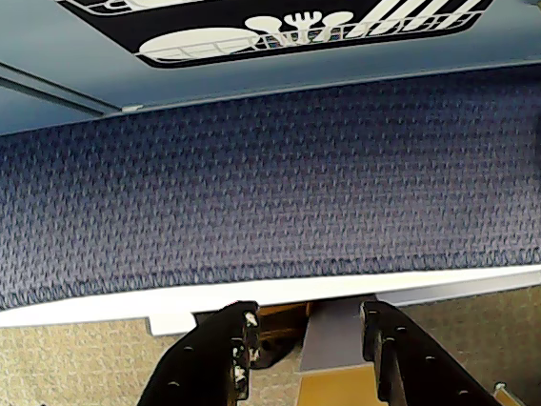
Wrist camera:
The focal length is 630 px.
measured distance the spot at 42,142 to the spot at 102,10 (metres): 0.16
camera-nearest of the spot at 356,102 and the spot at 102,10: spot at 102,10
nearer of the spot at 390,180 and the spot at 411,29: spot at 411,29
distance camera to the spot at 230,93 (metres): 0.31
the spot at 42,142 depth (from camera) (metres): 0.32
camera-to-spot at 485,180 distance (metres): 0.31
d(the spot at 230,93, the spot at 356,102) (metres): 0.06
